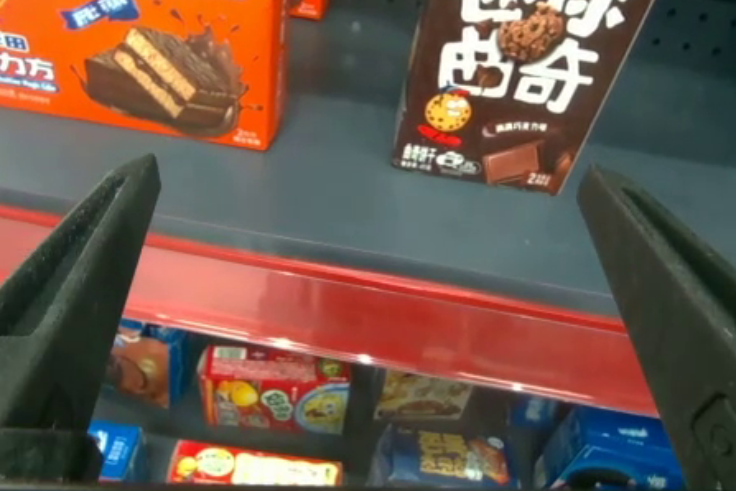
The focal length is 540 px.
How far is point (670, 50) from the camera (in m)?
0.444
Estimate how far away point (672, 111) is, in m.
0.381
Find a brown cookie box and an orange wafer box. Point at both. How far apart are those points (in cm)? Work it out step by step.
Brown cookie box: pixel (542, 46), depth: about 23.3 cm
Orange wafer box: pixel (104, 20), depth: about 24.6 cm
Offset across the image: about 19.5 cm
Depth offset = 24.6 - 23.3 = 1.3 cm
Distance = sqrt(offset across the image^2 + depth offset^2) = sqrt(19.5^2 + 1.3^2) = 19.5 cm
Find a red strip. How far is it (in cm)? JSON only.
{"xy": [292, 294], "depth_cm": 22.8}
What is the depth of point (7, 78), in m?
0.278
